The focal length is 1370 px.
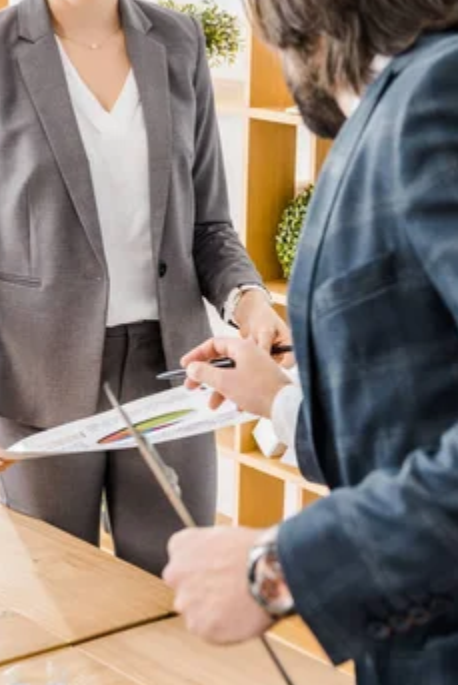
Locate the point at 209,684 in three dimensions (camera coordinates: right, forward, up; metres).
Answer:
(-0.02, 1.55, -0.38)

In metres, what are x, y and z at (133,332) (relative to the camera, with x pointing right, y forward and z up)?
(-0.15, 2.20, 0.02)

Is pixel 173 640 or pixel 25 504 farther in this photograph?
pixel 25 504

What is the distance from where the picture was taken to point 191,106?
2277 millimetres

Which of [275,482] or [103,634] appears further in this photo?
[275,482]

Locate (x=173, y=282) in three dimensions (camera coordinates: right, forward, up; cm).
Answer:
(-9, 221, 10)

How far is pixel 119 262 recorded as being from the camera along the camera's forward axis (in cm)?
219

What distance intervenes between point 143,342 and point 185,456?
20 cm

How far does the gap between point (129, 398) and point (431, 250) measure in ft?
4.58

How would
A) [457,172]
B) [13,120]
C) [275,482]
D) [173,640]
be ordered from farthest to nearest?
[275,482] → [13,120] → [173,640] → [457,172]

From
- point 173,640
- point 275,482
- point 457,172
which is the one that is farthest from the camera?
point 275,482

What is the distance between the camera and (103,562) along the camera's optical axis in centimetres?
192

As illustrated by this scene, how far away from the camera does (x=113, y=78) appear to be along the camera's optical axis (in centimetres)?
224

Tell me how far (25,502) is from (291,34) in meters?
1.34

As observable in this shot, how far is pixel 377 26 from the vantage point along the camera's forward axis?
95cm

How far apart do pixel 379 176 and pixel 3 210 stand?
52.5 inches

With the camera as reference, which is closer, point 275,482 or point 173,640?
point 173,640

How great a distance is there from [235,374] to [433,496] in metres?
0.55

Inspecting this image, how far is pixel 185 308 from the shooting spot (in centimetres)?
222

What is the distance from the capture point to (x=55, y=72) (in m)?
2.14

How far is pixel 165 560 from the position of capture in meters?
2.25

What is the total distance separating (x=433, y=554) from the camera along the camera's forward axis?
0.83 m

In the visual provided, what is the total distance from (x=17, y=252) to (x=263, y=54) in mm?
1289
